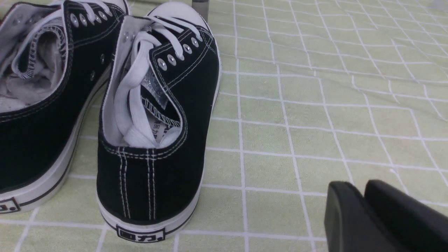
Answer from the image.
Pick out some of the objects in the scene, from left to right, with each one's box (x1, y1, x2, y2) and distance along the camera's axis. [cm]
- black canvas sneaker: [0, 0, 128, 214], 22.3 cm
- black canvas sneaker: [97, 2, 221, 243], 23.9 cm

